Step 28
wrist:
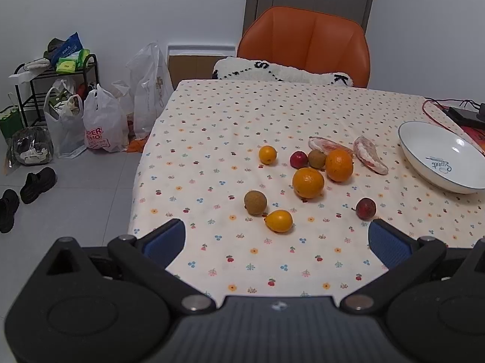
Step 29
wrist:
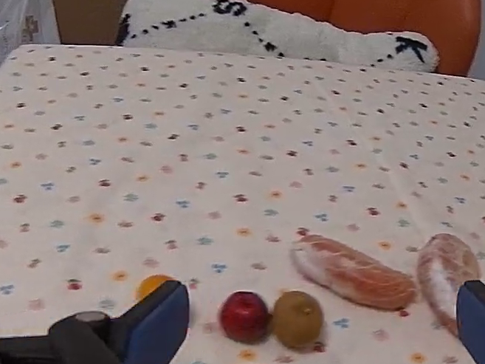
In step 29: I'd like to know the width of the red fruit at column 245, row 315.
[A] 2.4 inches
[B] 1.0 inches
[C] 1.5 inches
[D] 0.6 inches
[B] 1.0 inches
